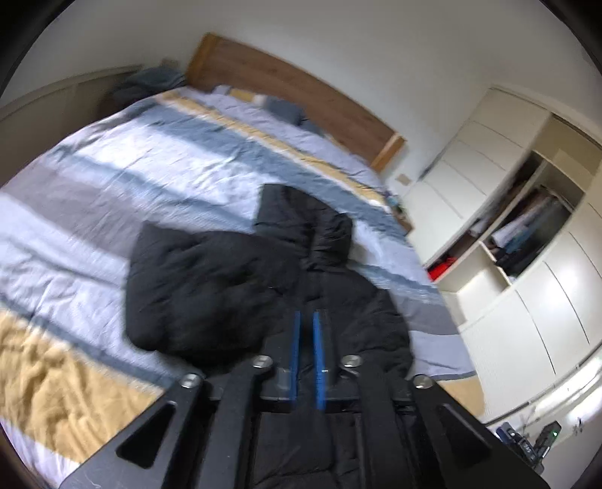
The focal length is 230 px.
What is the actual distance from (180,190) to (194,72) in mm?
1398

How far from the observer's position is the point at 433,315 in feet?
2.662

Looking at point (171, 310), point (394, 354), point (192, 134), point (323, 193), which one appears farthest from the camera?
point (323, 193)

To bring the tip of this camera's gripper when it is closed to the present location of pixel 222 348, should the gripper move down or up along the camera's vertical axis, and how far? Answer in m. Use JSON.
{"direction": "down", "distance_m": 0.083}

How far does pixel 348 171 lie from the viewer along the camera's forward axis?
150.8cm

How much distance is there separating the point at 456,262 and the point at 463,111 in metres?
1.524

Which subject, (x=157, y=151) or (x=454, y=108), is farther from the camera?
(x=454, y=108)

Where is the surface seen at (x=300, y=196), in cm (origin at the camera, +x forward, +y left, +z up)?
(72.4, 1.9, 19.1)

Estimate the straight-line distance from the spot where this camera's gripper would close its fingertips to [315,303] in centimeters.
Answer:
36.4

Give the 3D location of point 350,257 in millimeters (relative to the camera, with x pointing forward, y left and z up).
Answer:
(750, -146, -4)

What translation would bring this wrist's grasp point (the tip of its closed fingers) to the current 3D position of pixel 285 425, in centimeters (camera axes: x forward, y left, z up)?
(10.6, 2.5, -18.1)

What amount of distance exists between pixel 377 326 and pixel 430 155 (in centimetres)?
217.9

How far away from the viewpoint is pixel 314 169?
4.048 ft

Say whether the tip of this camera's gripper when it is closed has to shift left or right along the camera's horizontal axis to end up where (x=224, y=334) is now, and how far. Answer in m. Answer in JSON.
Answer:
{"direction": "left", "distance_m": 0.103}

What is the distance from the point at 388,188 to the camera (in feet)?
7.089

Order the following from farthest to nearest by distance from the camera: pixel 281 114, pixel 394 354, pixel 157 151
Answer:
pixel 281 114, pixel 157 151, pixel 394 354

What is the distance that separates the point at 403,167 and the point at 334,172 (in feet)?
3.433

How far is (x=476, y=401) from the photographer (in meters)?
0.580

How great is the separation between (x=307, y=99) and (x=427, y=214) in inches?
57.87

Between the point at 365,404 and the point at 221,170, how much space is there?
766 millimetres

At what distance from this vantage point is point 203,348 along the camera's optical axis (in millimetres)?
251

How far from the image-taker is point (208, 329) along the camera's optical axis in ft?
0.842

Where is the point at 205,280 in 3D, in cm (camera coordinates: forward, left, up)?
(28.1, 13.0, -3.2)

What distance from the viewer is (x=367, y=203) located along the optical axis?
52.59 inches

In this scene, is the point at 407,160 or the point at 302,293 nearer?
the point at 302,293

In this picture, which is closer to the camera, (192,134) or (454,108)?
(192,134)

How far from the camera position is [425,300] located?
85.5 cm
